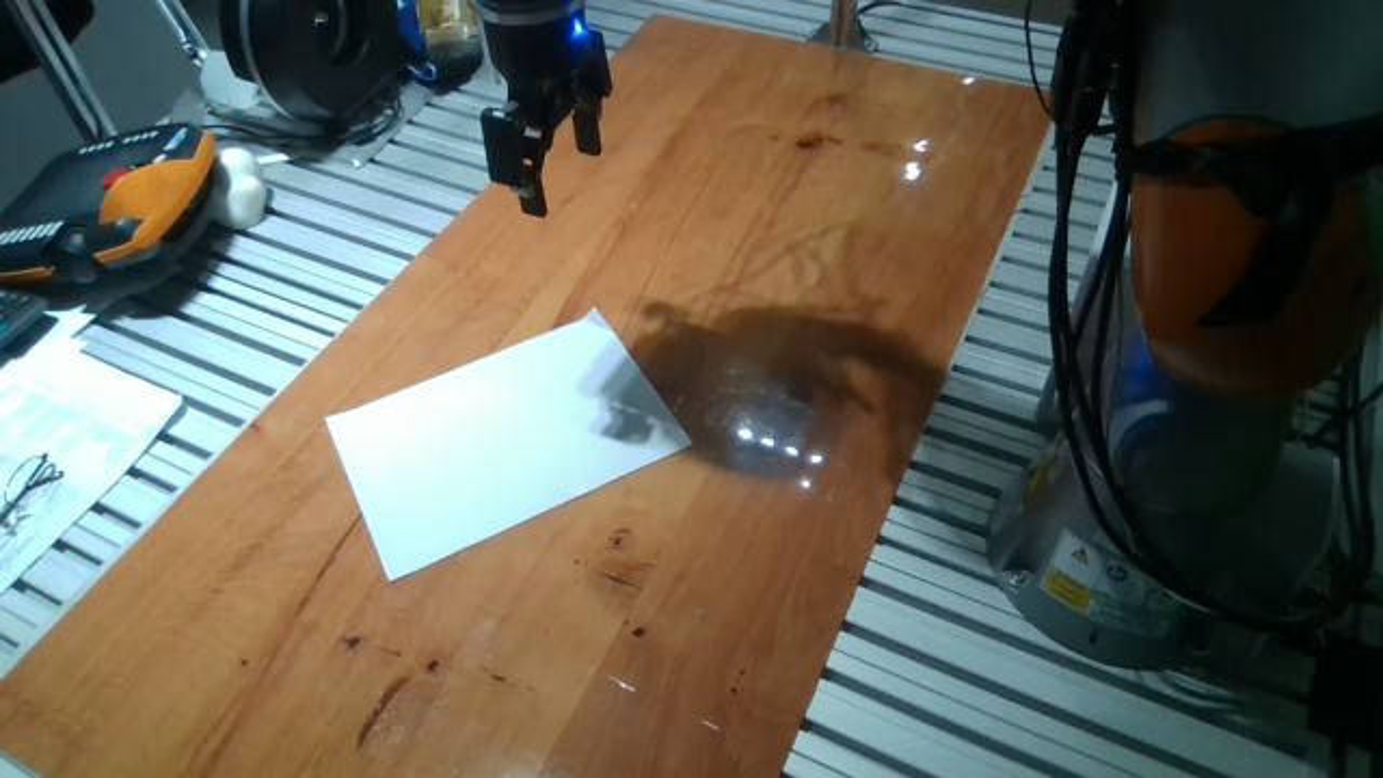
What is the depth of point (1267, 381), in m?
0.502
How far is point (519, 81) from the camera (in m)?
0.731
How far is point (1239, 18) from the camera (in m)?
0.452
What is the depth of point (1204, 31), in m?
0.464
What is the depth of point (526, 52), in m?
0.713
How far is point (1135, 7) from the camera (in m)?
0.494
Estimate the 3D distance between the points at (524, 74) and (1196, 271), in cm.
47.2
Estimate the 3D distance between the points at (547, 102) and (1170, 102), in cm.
44.5
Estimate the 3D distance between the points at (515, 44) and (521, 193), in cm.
12.1
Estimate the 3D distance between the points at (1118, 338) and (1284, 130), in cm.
14.5
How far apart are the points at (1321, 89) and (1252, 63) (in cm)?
3.1
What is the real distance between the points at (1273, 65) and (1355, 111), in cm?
4.2
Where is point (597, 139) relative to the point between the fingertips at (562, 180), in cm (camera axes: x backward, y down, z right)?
-0.9, -3.7, 2.8
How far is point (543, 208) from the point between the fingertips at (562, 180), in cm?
4.8
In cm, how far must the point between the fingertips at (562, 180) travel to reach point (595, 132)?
5.0
